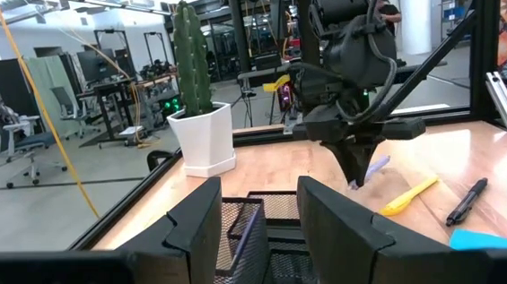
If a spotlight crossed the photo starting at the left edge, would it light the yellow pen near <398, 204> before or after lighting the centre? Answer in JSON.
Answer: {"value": "after"}
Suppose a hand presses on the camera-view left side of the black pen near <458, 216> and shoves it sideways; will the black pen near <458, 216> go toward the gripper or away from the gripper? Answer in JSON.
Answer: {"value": "away from the gripper"}
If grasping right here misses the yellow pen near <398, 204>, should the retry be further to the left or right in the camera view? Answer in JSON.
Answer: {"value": "right"}
